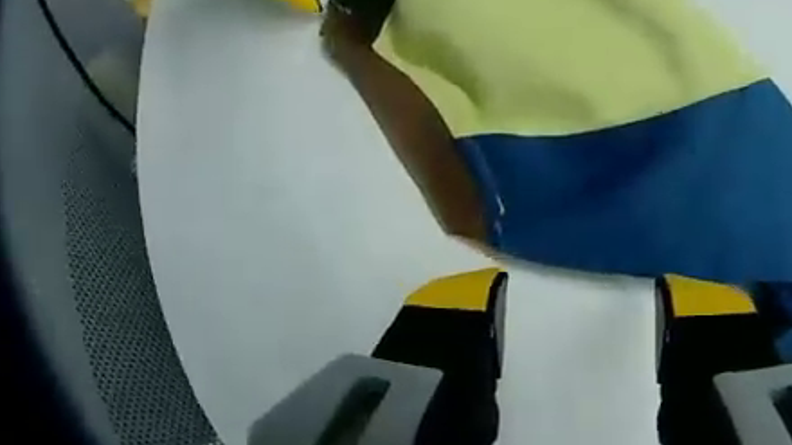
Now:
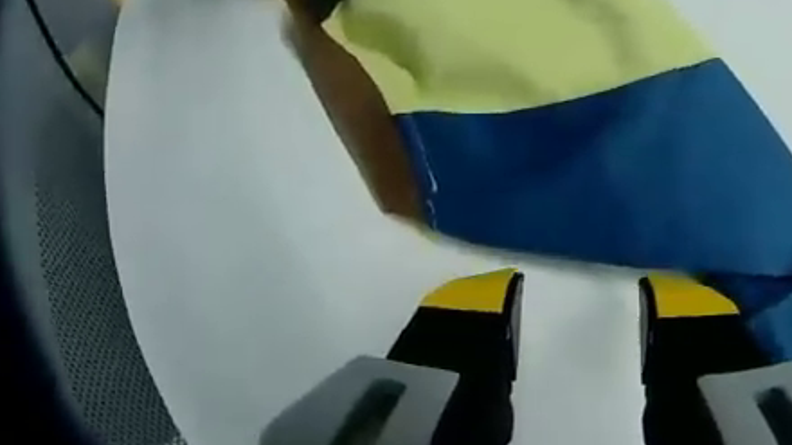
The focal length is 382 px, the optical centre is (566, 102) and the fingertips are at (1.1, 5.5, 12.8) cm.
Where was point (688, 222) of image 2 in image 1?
[736, 237]
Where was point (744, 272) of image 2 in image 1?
[786, 282]
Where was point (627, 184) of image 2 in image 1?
[681, 202]
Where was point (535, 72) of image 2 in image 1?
[593, 93]
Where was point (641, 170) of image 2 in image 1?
[695, 188]
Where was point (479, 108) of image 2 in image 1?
[542, 131]
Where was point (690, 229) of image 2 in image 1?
[737, 244]
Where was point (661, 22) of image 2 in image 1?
[707, 39]
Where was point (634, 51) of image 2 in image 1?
[687, 71]
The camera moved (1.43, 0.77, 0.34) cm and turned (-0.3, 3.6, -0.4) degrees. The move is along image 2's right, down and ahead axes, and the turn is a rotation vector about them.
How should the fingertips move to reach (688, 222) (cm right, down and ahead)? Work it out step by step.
In image 1: (736, 237)
Lens distortion: too large to triangulate
Depth by eye ≈ 13.5 cm
Right of the camera ≈ 4.6 cm
Down from the camera ≈ 4.6 cm
Offset = (right, down, depth) − fingertips = (4.6, 4.6, 13.5) − (1.1, 5.5, 12.8) = (3.5, -0.9, 0.7) cm
Between the fingers? maybe
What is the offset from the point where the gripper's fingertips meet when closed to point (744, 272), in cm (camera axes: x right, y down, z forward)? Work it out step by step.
In image 1: (786, 282)
Lens distortion: too large to triangulate
Depth by eye ≈ 13.3 cm
Right of the camera ≈ 7.3 cm
Down from the camera ≈ 7.0 cm
Offset = (right, down, depth) − fingertips = (7.3, 7.0, 13.3) − (1.1, 5.5, 12.8) = (6.2, 1.5, 0.5) cm
Between the fingers? no
